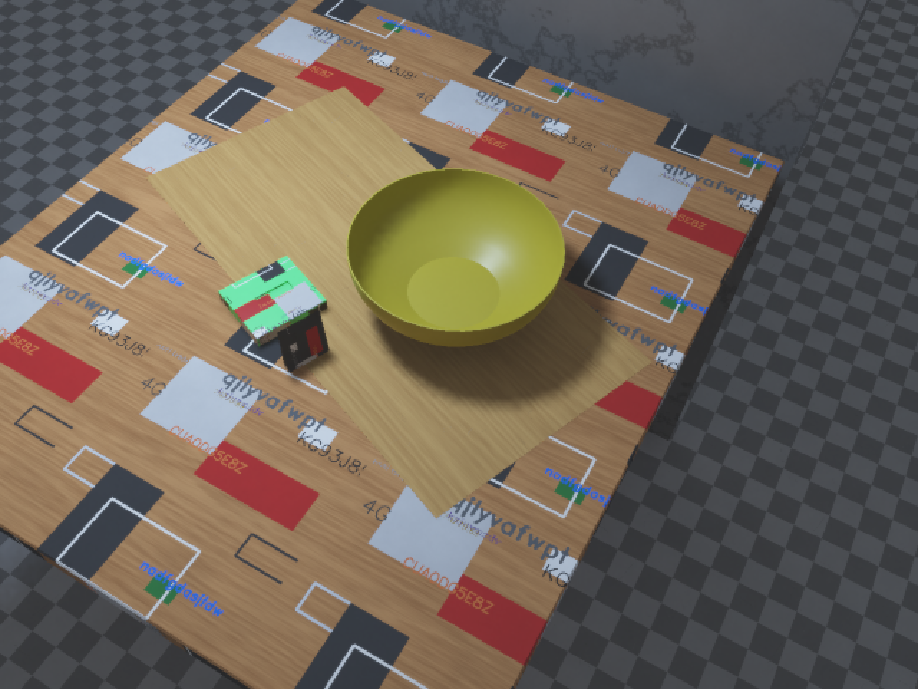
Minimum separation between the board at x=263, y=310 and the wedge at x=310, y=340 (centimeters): 4
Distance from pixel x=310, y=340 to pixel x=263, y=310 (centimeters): 8
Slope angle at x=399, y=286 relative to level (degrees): 28
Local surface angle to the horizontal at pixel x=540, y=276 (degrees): 46
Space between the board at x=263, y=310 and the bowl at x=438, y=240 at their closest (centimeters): 5
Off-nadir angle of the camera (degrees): 36
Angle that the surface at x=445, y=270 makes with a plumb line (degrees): 90
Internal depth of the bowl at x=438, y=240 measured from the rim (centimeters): 8
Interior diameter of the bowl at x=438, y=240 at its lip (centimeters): 24
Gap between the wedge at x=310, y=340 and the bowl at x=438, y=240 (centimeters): 5
